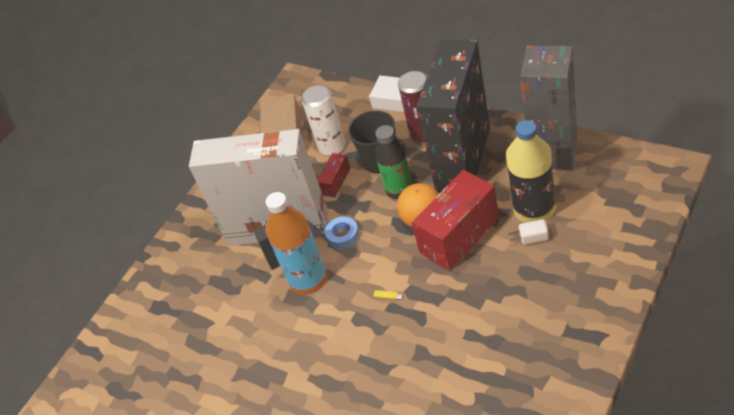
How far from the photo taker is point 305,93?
1728 mm

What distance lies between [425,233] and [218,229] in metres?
0.405

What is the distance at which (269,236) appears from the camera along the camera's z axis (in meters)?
1.517

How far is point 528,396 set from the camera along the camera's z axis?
4.647ft

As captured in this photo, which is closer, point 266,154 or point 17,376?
point 266,154

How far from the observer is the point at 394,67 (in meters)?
2.938

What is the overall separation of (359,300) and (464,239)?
194 mm

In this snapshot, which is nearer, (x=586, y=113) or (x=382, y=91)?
(x=382, y=91)

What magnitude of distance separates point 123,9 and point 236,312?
2086 mm

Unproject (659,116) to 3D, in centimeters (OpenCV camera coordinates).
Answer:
(77.5, -24.2, 260.7)

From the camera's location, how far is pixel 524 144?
150.4 cm

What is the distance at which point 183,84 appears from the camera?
3082 mm

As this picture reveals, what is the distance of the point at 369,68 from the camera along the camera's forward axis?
2958mm

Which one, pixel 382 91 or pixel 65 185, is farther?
pixel 65 185

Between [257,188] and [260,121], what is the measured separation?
26.4 cm

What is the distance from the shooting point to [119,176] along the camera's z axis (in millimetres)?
2868

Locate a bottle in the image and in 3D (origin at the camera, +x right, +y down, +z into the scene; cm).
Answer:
(392, 162), at (4.2, -7.4, 163.7)

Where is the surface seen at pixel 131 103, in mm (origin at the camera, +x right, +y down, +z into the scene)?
(-735, -325, 3073)
